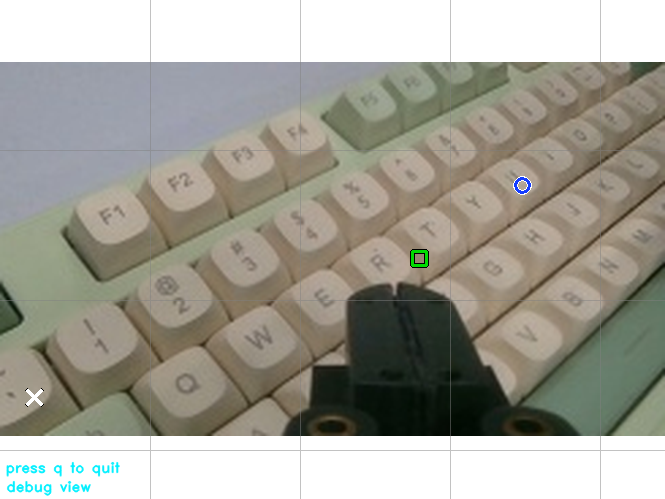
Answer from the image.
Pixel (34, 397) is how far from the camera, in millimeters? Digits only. 112
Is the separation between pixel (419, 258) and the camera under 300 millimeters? yes
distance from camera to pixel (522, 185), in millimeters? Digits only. 179
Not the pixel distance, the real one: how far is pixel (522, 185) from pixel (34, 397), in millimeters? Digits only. 141
